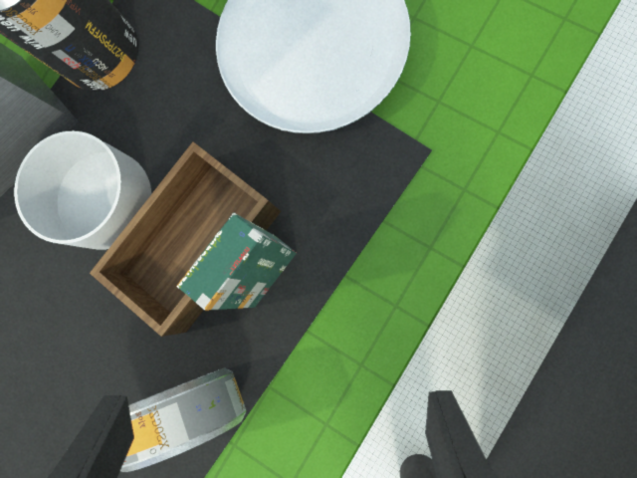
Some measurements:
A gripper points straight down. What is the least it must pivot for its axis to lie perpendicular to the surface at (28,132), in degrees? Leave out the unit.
90
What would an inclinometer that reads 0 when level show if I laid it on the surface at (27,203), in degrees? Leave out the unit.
90
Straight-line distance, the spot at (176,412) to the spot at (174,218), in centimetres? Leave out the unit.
15
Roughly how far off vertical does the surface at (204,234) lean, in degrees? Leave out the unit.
90
